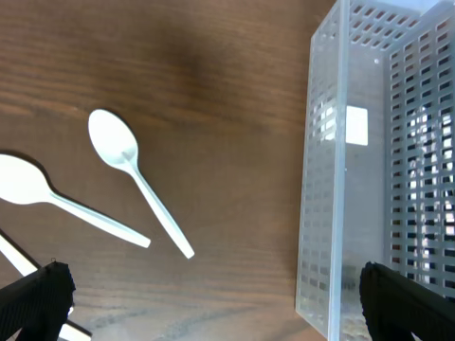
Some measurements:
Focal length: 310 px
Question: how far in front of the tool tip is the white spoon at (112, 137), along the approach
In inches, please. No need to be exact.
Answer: 9 inches.

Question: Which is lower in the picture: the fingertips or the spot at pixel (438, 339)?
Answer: The spot at pixel (438, 339).

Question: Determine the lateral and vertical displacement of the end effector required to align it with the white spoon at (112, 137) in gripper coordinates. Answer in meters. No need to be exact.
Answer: Left 0.10 meters; down 0.03 meters.

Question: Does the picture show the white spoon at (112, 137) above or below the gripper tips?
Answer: Above.

